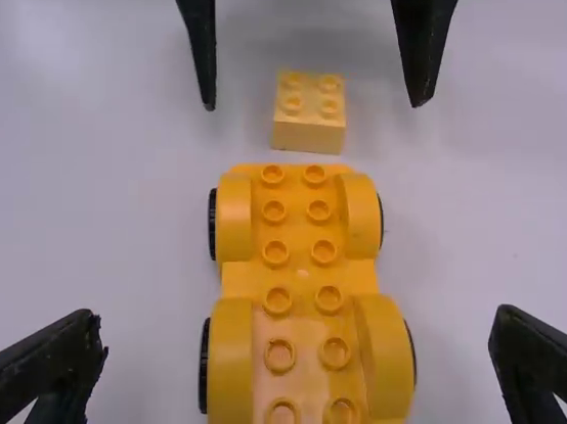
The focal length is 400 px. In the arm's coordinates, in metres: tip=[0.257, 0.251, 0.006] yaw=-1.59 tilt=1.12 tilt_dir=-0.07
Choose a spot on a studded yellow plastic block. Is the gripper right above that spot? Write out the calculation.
Studded yellow plastic block: at (310, 109)
Spot straight below the gripper: (287, 357)
Error right in the image ≈ 0.010 m
Error up in the image ≈ 0.106 m
Image right, in the arm's axes = (cos(yaw), sin(yaw)) = (cos(-1.59), sin(-1.59)) = (-0.019, -1.000)
Image up, in the arm's axes = (-sin(yaw), cos(yaw)) = (1.000, -0.019)
Move = error right × image right + error up × image up = 0.010 × (-0.019, -1.000) + 0.106 × (1.000, -0.019) = (0.106, -0.012) m
Goal = tip + move = (0.257, 0.251) + (0.106, -0.012) = (0.363, 0.239) m
Distance to move = √(0.106² + (-0.012)²) = 0.107 m
Lined up (within 0.02 m)? 0.107 ≥ 0.02, so no
